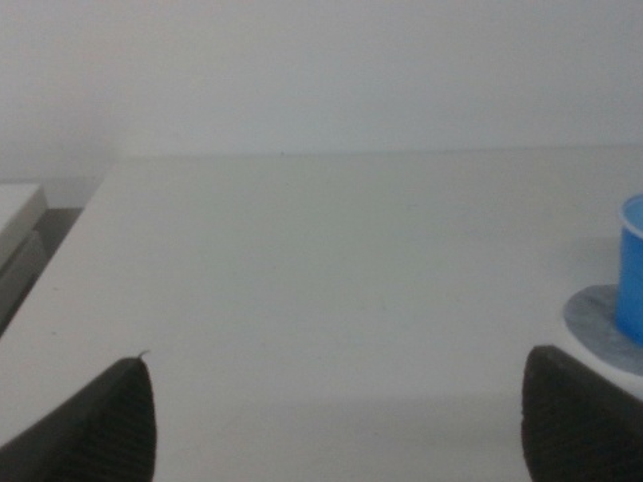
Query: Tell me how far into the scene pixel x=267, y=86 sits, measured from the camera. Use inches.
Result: Pixel x=267, y=86 sits about 23.4 inches away.
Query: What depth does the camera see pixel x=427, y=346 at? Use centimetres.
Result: I'd estimate 36.5 centimetres.
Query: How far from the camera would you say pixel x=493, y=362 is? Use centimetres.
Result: Maybe 35.0 centimetres.
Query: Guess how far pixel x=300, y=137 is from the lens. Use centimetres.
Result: About 62.2 centimetres from the camera.
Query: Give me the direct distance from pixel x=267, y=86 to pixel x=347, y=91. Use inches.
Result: Best guess: 3.1 inches.
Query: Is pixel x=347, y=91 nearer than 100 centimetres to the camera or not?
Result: Yes.
